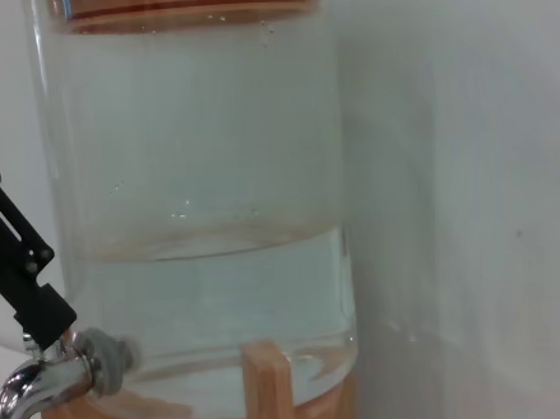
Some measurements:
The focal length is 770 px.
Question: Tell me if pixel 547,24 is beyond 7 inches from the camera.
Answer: Yes.

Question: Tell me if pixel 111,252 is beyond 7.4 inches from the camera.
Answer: Yes.

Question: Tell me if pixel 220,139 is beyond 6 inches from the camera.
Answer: Yes.

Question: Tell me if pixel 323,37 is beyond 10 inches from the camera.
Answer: Yes.

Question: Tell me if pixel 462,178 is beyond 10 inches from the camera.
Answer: Yes.

